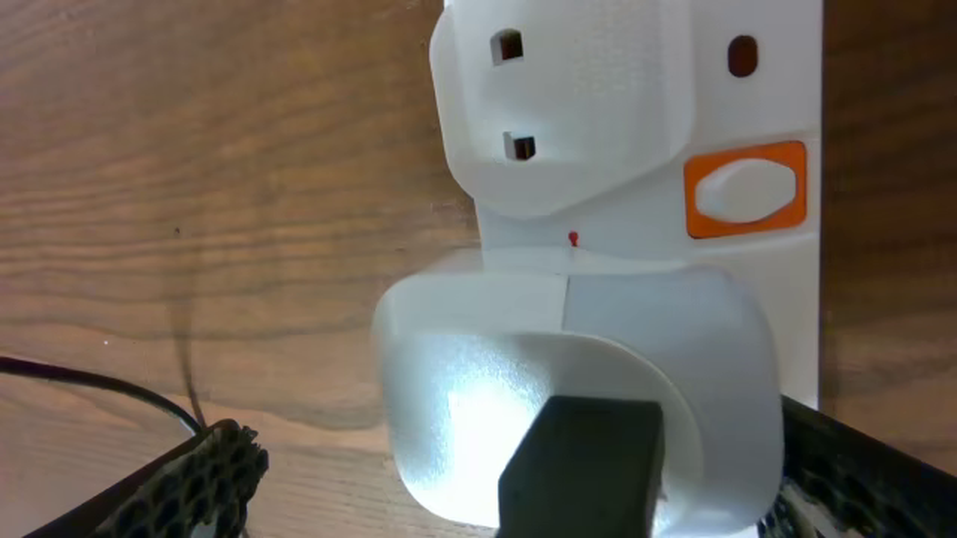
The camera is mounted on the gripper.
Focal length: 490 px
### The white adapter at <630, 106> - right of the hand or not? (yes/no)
yes

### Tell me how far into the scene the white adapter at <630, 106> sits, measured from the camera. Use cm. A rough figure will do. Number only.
8

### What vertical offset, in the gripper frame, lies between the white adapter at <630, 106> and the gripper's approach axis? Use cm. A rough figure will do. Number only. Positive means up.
6

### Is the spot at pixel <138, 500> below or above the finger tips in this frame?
below

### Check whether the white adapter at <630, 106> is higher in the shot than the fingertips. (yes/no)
yes

